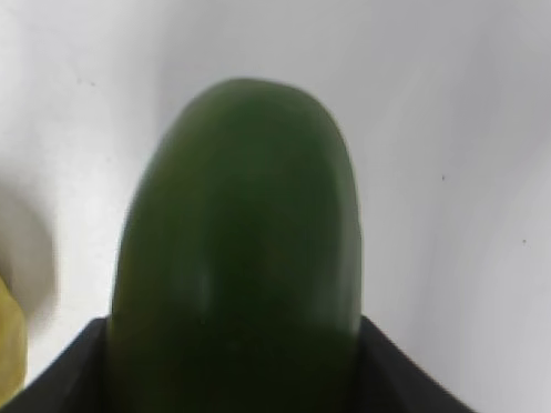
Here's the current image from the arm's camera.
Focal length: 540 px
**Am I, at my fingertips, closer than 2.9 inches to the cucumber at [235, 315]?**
Yes.

